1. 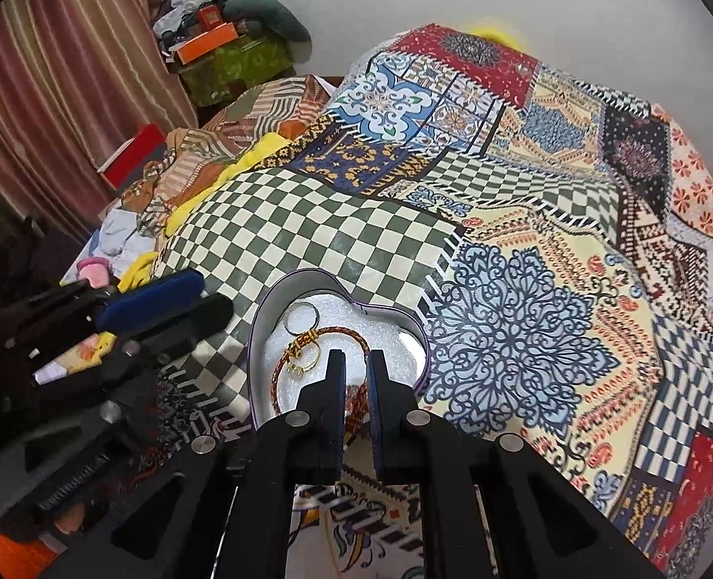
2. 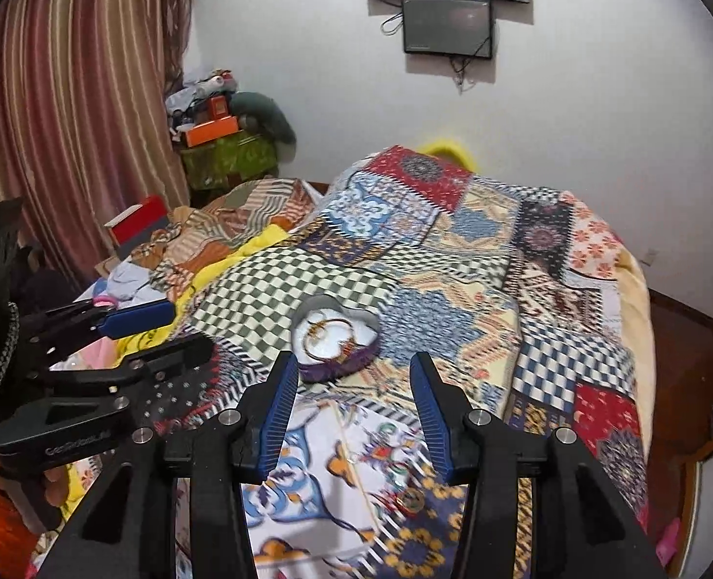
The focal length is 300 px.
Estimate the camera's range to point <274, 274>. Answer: approximately 15.9 inches
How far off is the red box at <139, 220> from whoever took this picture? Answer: approximately 38.4 inches
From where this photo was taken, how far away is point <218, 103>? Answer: approximately 47.4 inches
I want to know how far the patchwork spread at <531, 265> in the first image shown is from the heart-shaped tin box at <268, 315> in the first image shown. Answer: approximately 6.9 inches
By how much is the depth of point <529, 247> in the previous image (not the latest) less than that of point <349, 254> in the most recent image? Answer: 11.6 inches
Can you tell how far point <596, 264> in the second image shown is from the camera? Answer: approximately 19.4 inches
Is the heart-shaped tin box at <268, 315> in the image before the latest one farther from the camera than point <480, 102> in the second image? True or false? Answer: false
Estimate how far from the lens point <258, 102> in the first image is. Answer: approximately 31.7 inches
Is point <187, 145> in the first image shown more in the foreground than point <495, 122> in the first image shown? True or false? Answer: false
